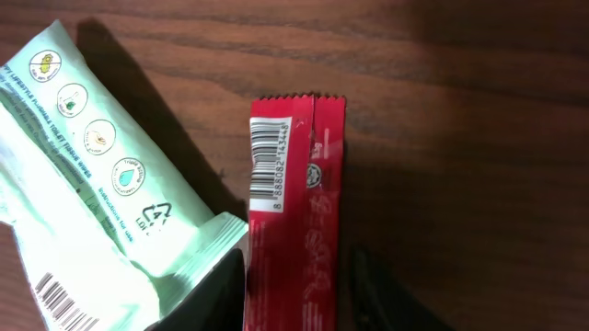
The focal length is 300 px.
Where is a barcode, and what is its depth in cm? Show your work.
Pixel: (271, 129)
Edge pixels: (270, 210), (271, 119)
Size in the image = sqrt((271 - 270)**2 + (210 - 119)**2) = 91 px
Real size ~ 3.2 cm
Depth = focal length * real size / size in the image = 300 * 3.2 / 91 = 10.5 cm
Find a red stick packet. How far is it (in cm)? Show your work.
Pixel: (297, 122)
Edge pixels: (250, 212), (338, 214)
Size in the image = sqrt((338 - 250)**2 + (214 - 212)**2) = 88 px
Real size ~ 2.9 cm
Depth = focal length * real size / size in the image = 300 * 2.9 / 88 = 9.9 cm
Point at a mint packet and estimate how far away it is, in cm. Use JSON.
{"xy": [175, 239], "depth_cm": 9.6}
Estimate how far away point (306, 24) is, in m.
0.112
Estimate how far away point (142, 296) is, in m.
0.096
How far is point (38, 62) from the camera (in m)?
0.113
